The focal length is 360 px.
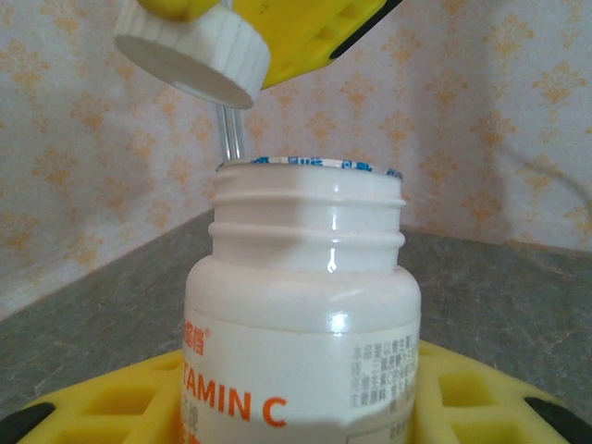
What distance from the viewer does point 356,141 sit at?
0.65 m

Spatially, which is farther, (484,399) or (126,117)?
(126,117)

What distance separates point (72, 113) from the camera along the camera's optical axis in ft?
1.62

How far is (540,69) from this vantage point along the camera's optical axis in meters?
0.49

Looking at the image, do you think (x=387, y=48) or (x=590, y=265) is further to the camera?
(x=387, y=48)

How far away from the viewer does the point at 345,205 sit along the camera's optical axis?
57 mm

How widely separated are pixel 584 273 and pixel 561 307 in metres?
0.10

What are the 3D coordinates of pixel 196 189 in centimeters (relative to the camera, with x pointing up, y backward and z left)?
(6.7, -72.0, 18.8)

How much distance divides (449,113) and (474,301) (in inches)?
11.77

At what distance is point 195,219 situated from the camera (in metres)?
0.70

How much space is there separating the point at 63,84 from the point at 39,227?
0.19 meters

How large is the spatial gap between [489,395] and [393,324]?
0.02 metres

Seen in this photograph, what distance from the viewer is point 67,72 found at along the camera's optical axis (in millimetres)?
480

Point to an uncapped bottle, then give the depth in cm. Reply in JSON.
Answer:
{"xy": [301, 333], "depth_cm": 5.2}

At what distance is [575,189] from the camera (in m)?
0.52

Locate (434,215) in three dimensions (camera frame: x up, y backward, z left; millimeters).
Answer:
(14, -631, -248)

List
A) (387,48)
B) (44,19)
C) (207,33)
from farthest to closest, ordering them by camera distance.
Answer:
(387,48), (44,19), (207,33)

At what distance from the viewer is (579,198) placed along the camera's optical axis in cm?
52.0
